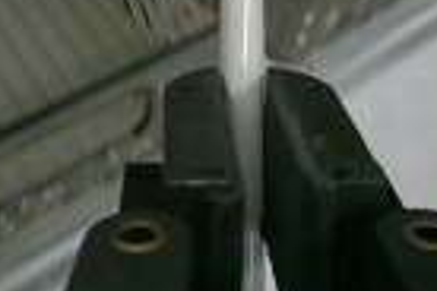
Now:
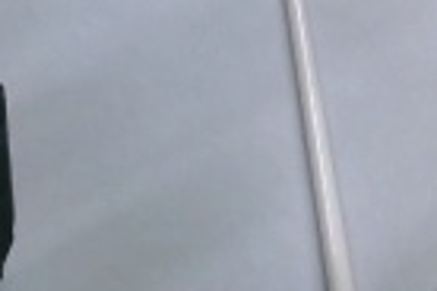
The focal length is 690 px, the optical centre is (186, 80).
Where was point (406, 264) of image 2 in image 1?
out of view
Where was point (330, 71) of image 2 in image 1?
out of view
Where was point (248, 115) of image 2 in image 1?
out of view
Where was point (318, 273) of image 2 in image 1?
out of view
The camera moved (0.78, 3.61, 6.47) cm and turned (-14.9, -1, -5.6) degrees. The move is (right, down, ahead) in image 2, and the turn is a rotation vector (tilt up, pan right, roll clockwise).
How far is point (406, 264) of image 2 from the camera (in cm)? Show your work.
In image 1: out of view, so can't triangulate
Depth by eye ≈ 17.1 cm
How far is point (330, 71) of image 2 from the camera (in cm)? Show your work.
In image 1: out of view, so can't triangulate
Depth by eye ≈ 18.2 cm
